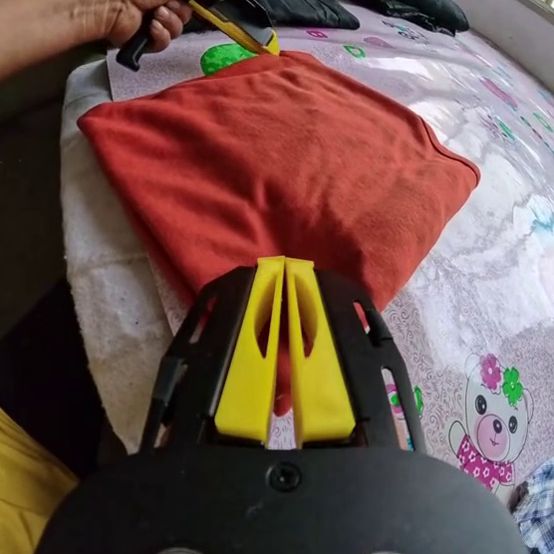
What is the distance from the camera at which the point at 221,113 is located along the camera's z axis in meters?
0.22

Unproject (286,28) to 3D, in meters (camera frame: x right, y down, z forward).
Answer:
(0.018, -0.483, 0.417)

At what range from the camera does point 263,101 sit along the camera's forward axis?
0.767 feet

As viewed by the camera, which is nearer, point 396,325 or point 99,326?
point 99,326

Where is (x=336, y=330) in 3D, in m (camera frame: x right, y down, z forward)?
(0.018, 0.016, 0.084)

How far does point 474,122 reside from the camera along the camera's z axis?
386mm

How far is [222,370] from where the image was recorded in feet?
0.24

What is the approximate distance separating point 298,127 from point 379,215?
10.6cm

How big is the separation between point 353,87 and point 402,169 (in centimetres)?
13.6

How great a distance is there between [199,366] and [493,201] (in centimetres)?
39.7

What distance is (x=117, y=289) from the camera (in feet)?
0.57

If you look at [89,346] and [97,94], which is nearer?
[89,346]

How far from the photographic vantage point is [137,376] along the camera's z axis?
0.16 meters

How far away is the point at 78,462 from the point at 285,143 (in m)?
0.43

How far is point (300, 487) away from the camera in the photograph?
0.146 feet

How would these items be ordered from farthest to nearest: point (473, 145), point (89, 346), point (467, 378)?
point (473, 145)
point (467, 378)
point (89, 346)

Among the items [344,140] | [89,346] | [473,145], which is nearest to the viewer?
[89,346]

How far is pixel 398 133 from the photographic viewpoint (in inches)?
10.48

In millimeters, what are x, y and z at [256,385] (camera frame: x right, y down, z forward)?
(-5, 28, 70)

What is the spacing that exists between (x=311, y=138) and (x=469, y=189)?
0.18m

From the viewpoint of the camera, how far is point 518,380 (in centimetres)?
20.0

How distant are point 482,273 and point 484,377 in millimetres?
107

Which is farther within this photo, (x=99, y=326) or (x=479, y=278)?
(x=479, y=278)
